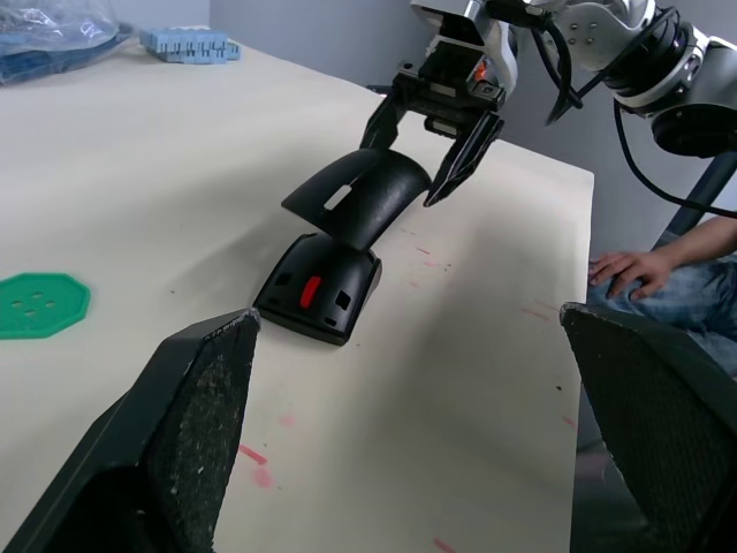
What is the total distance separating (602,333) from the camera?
0.087 m

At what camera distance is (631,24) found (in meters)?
0.302

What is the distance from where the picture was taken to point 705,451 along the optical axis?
2.37 inches

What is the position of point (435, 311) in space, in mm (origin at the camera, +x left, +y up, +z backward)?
(-43, -25, -306)

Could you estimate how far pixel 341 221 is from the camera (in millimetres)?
244

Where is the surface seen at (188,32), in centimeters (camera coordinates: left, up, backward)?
(28.8, 37.6, -69.5)

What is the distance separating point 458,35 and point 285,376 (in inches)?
9.32

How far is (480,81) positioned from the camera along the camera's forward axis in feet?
1.010

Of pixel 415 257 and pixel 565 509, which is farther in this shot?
pixel 415 257

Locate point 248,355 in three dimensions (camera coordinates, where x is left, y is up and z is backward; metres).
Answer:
(0.027, -0.017, -0.096)

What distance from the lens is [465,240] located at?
409mm

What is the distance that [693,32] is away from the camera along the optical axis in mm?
321

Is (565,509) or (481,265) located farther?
(481,265)

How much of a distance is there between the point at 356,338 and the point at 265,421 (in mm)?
79

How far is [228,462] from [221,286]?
21.1cm

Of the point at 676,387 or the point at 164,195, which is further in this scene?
the point at 164,195

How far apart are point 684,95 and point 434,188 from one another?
205mm

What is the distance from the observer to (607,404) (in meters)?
0.086

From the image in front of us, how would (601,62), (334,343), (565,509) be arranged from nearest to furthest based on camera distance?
(565,509) → (334,343) → (601,62)

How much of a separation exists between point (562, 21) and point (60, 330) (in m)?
0.359

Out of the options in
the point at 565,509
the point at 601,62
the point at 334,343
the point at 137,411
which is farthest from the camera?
the point at 601,62

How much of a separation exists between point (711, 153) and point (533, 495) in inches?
12.22

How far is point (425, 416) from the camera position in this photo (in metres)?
0.227
